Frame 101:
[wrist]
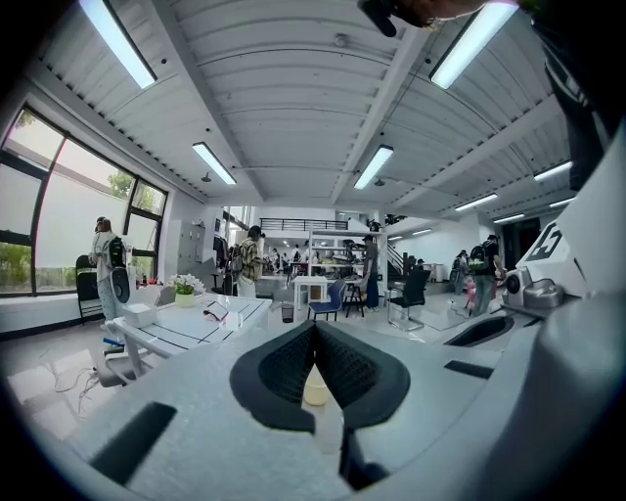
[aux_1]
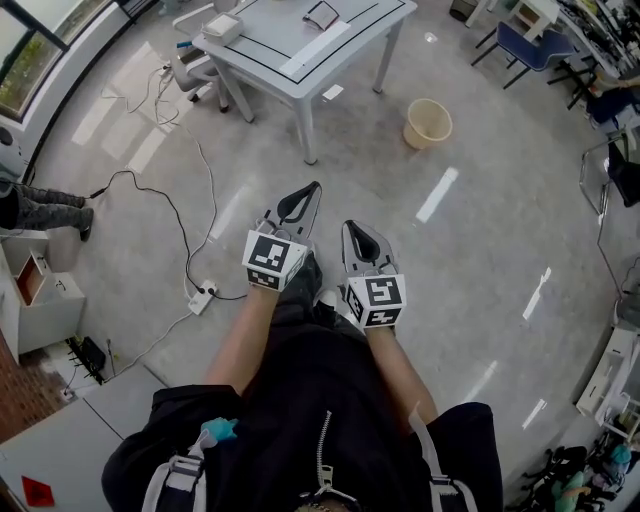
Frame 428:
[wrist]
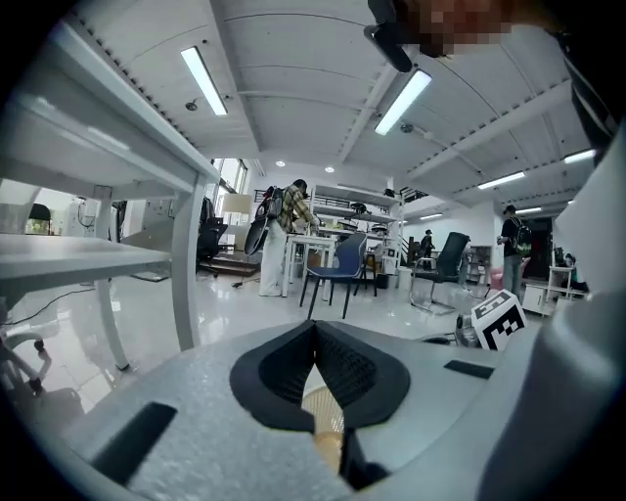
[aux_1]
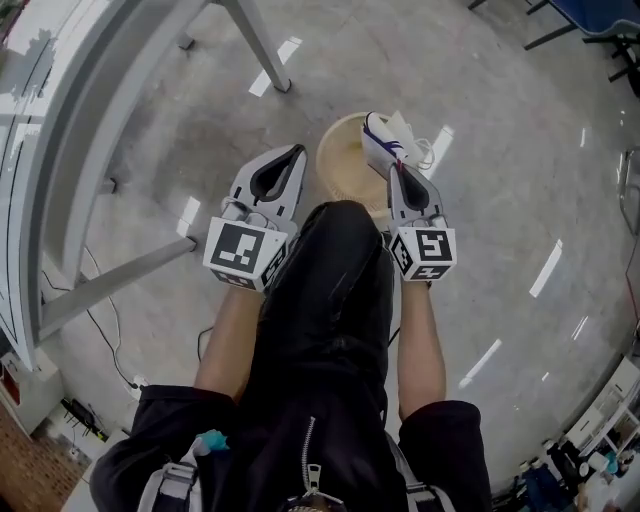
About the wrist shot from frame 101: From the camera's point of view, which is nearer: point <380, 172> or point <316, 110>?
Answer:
point <316, 110>
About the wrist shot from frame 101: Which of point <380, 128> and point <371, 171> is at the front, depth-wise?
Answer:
point <380, 128>
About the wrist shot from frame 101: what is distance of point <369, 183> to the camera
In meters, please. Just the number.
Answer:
3.22
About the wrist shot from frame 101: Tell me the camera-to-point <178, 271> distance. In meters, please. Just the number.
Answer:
2.53
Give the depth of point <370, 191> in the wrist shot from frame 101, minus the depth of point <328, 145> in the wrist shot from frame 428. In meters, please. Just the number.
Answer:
0.70
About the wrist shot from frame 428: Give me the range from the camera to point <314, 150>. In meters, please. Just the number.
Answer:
3.13
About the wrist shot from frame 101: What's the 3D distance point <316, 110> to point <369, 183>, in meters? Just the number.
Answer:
2.20
